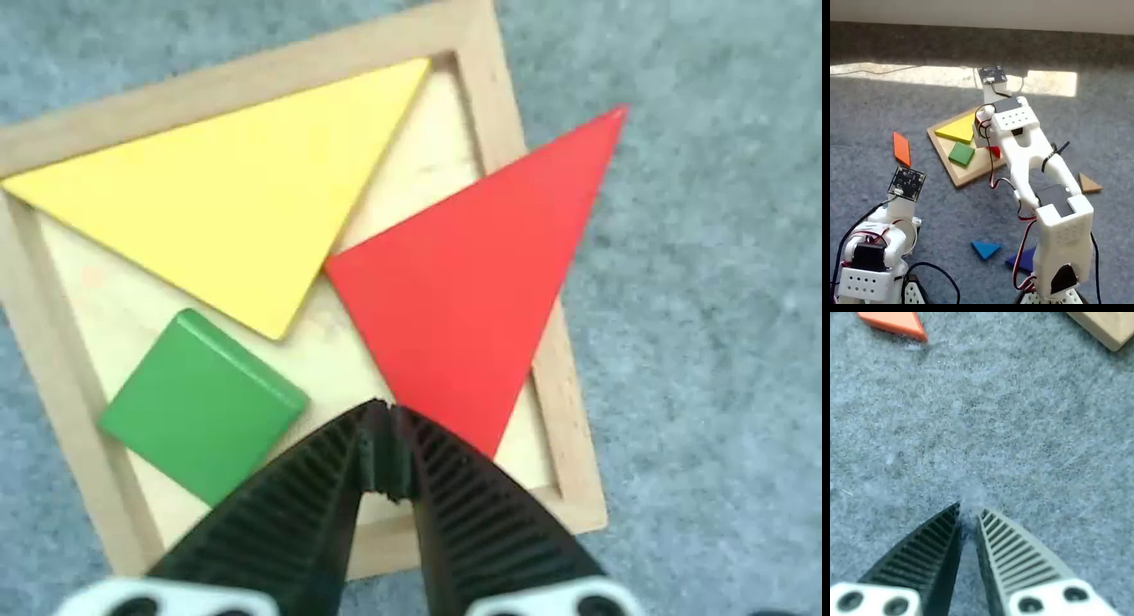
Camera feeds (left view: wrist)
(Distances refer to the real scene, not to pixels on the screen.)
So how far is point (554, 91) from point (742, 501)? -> Roughly 107 mm
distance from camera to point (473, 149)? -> Roughly 125 mm
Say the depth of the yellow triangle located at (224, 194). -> Roughly 122 mm
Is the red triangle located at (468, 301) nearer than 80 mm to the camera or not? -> Nope
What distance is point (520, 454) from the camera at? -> Roughly 139 mm
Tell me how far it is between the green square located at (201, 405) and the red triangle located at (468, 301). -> Roughly 64 mm
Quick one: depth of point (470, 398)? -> Roughly 130 mm
